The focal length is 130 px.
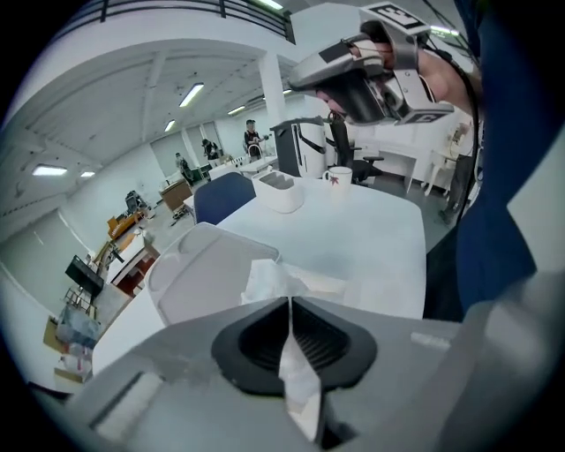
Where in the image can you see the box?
(199, 274)

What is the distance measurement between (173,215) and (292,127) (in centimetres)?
362.9

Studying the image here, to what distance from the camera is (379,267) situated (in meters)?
0.233

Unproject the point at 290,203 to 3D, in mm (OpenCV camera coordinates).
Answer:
(14, -81, 395)

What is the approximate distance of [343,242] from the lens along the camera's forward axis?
0.297m

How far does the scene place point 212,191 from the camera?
619mm

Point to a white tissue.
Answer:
[281,281]

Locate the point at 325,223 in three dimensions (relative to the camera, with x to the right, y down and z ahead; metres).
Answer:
(0.106, -0.018, 0.353)

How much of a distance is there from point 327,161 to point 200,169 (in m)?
5.122

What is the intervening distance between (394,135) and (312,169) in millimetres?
1462

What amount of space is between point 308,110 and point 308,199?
9.499 feet

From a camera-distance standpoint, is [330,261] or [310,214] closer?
[330,261]

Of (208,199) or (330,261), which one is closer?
(330,261)

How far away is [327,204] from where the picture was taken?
1.383 feet

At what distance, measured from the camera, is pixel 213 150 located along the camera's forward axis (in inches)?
138.50

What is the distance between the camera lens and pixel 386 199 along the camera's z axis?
400mm

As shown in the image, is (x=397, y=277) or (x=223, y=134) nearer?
(x=397, y=277)

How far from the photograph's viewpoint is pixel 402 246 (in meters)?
0.256

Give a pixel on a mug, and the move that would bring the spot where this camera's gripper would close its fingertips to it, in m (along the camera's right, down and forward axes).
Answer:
[338, 177], offset (0.153, -0.218, 0.269)

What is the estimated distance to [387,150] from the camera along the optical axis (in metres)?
1.521
